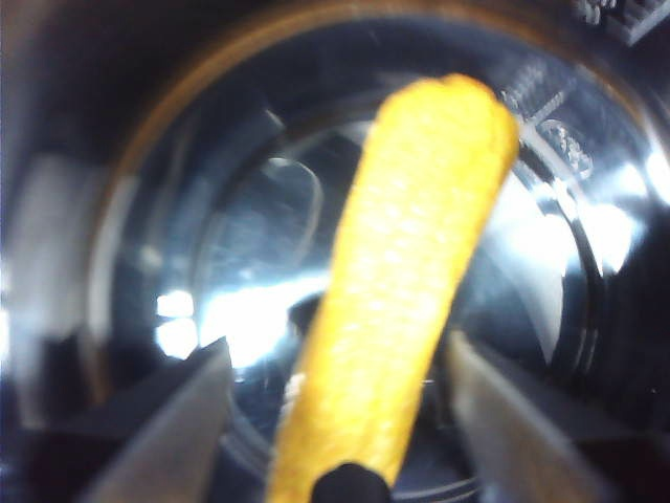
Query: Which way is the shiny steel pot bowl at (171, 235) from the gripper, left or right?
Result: left
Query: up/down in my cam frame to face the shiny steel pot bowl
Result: up
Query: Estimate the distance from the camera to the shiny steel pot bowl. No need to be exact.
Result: 15 centimeters
